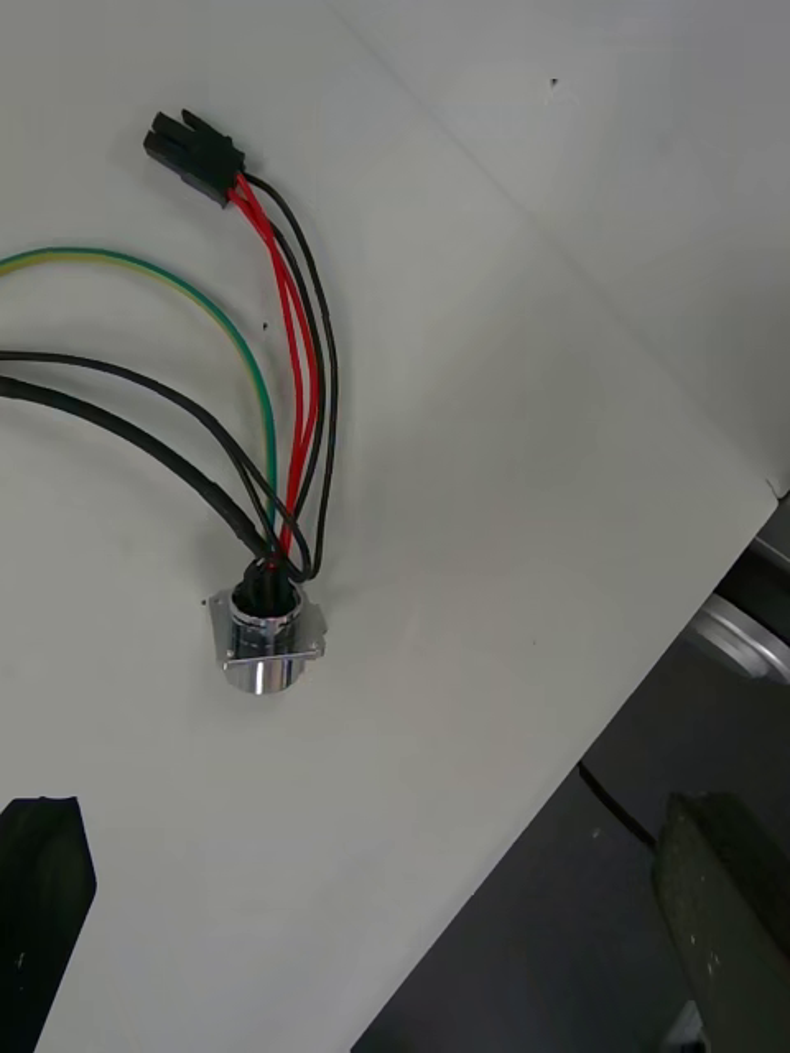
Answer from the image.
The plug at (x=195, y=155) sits 16.9 cm from the camera.
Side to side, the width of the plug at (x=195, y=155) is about 1.5 cm.
